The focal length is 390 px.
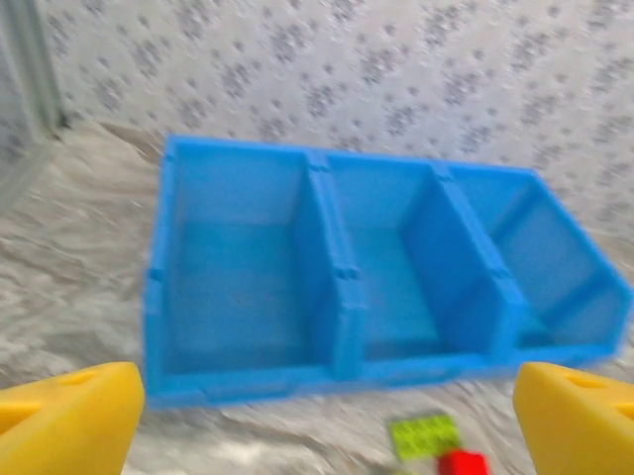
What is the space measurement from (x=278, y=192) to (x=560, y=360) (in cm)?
34.3

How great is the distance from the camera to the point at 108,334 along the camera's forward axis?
35.1 cm

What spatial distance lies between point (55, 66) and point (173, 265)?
376 mm

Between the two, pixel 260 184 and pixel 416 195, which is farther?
pixel 416 195

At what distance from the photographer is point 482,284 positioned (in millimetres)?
369

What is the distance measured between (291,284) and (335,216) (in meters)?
0.11

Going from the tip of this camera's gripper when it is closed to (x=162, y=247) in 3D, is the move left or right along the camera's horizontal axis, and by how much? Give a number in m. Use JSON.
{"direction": "left", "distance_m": 0.121}

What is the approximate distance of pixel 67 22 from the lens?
475mm

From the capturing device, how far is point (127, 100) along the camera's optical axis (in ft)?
1.79

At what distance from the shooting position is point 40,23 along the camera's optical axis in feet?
1.55

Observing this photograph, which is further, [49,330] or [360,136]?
[360,136]

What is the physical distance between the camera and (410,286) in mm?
469

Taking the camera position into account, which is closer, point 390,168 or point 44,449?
point 44,449

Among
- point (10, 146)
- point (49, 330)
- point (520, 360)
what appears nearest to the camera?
point (49, 330)

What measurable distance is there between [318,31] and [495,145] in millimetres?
302

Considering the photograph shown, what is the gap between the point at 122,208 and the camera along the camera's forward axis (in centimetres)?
45.3

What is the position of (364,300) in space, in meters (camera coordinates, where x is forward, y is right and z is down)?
(0.303, 0.033, 0.048)

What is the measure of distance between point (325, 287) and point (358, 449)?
144mm

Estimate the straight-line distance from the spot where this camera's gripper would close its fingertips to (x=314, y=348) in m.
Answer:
0.28

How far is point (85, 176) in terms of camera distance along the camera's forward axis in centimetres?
47.4

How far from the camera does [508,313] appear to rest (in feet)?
1.13

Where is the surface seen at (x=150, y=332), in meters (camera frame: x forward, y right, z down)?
(0.259, -0.115, 0.063)

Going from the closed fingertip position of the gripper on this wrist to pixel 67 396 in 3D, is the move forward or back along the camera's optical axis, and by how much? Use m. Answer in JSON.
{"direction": "back", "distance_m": 0.021}

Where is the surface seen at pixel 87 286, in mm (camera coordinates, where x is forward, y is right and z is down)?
(378, -230, 47)

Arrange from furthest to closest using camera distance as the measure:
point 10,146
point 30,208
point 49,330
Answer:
point 10,146 > point 30,208 > point 49,330

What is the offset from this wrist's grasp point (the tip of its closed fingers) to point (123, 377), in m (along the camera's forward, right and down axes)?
(-0.007, -0.046, -0.004)

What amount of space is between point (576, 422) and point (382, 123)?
52.1 cm
